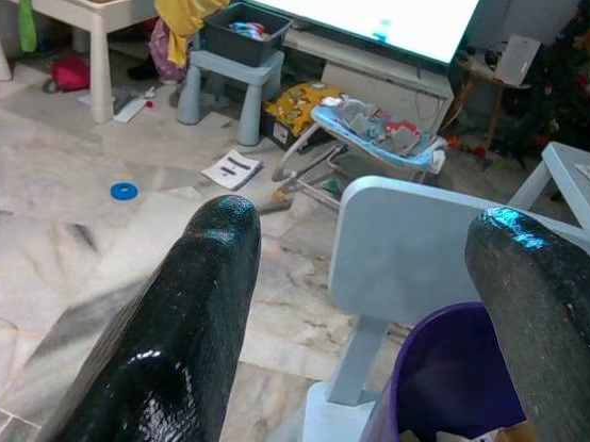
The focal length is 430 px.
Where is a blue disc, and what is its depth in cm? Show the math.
Pixel: (124, 191)
Edges: (110, 191), (137, 191)
Size in the image = 137 - 110 = 27 px
Real size ≈ 7.3 cm
Depth = focal length · real size / size in the image = 430 · 7.3 / 27 = 116.3 cm
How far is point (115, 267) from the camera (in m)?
1.04
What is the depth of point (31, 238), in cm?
104.3
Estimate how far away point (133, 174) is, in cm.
131.6
